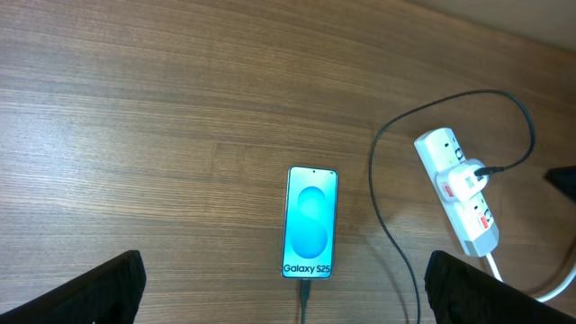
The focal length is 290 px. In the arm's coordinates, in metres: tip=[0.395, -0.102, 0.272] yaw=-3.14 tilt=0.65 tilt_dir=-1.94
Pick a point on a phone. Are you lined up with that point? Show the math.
Phone: pixel (312, 183)
Going straight down, the gripper lands at: (226, 220)
Gap right in the picture ≈ 0.113 m
Gap up in the picture ≈ 0.050 m
Picture right, in the arm's axes = (cos(yaw), sin(yaw)) = (cos(-3.14), sin(-3.14)) = (-1.000, -0.002)
Picture up, in the arm's axes = (-sin(yaw), cos(yaw)) = (0.002, -1.000)
Move = gap right × picture right + gap up × picture up = 0.113 × (-1.000, -0.002) + 0.050 × (0.002, -1.000) = (-0.113, -0.050) m
Goal = tip + move = (0.395, -0.102) + (-0.113, -0.050) = (0.282, -0.152) m
Distance to move = √((-0.113)² + (-0.050)²) = 0.124 m
Lined up (within 0.02 m)? 0.124 ≥ 0.02, so no
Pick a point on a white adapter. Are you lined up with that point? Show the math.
White adapter: pixel (459, 185)
Going straight down, the gripper lands at: (226, 220)
Gap right in the picture ≈ 0.316 m
Gap up in the picture ≈ 0.049 m
Picture right, in the arm's axes = (cos(yaw), sin(yaw)) = (cos(-3.14), sin(-3.14)) = (-1.000, -0.002)
Picture up, in the arm's axes = (-sin(yaw), cos(yaw)) = (0.002, -1.000)
Move = gap right × picture right + gap up × picture up = 0.316 × (-1.000, -0.002) + 0.049 × (0.002, -1.000) = (-0.316, -0.050) m
Goal = tip + move = (0.395, -0.102) + (-0.316, -0.050) = (0.079, -0.152) m
Distance to move = √((-0.316)² + (-0.050)²) = 0.320 m
Lined up (within 0.02 m)? 0.320 ≥ 0.02, so no
